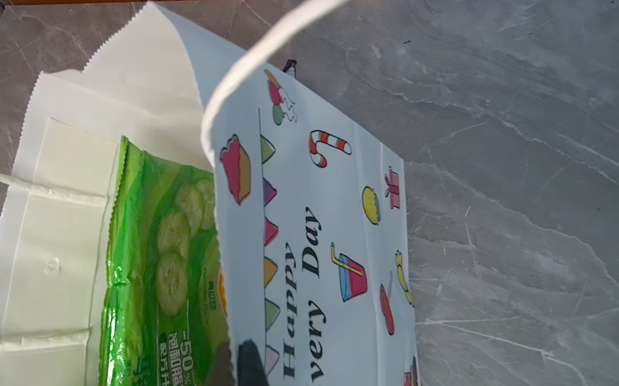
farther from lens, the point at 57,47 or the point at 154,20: point at 57,47
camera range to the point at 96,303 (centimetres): 19.0
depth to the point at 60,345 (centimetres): 17.3
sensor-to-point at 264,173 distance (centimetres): 12.7
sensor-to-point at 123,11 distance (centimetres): 53.2
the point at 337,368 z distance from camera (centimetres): 16.4
